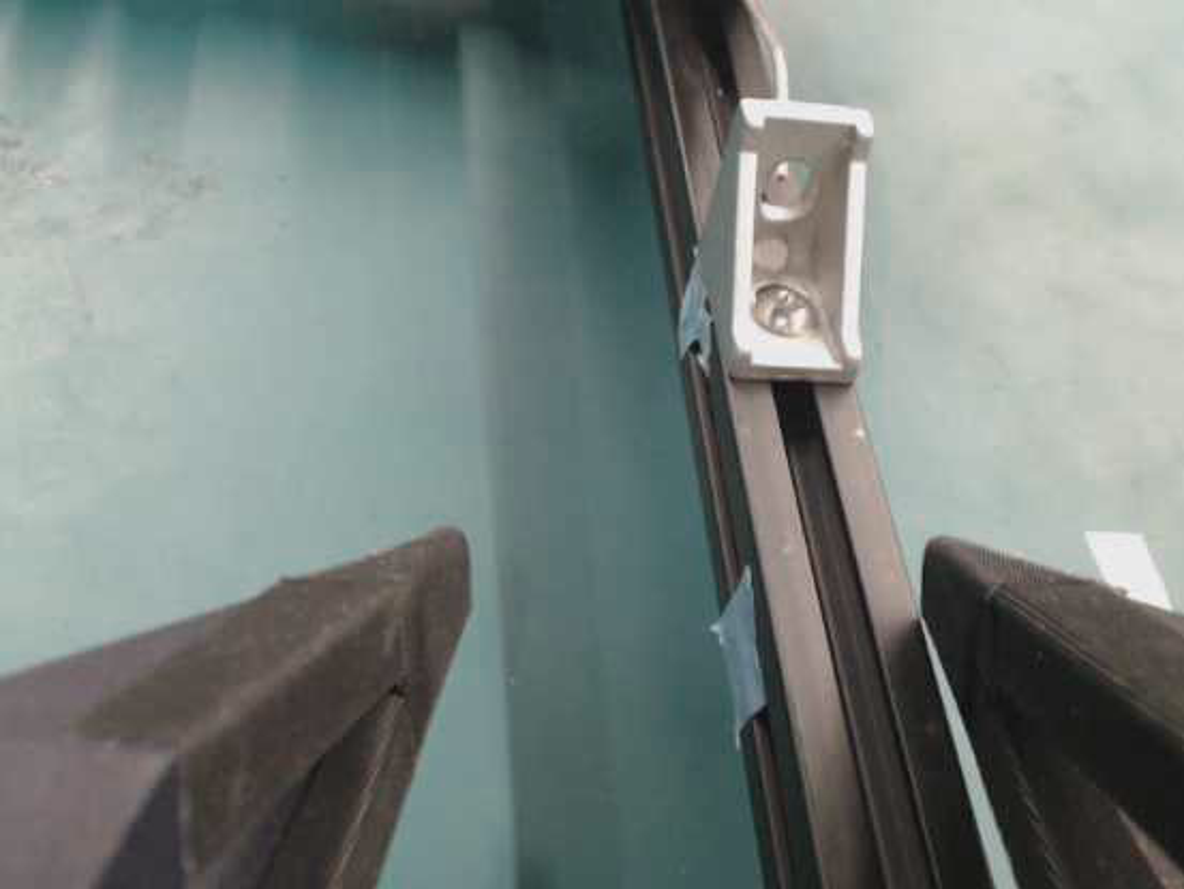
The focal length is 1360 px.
Work out how far the rail at pixel (x=825, y=645) is from the block at pixel (x=797, y=245). In inches, please.
Answer:
2.6 inches
Estimate the physical length of the block at pixel (x=797, y=245) from the picture. In inches, please.
Answer:
1.5 inches
How far should the jaws open to grab the block at pixel (x=797, y=245) (inches)?
Answer:
0.9 inches
How far into the scene is the block at pixel (x=797, y=245), counting from the camera (inches)?
Answer:
7.9 inches
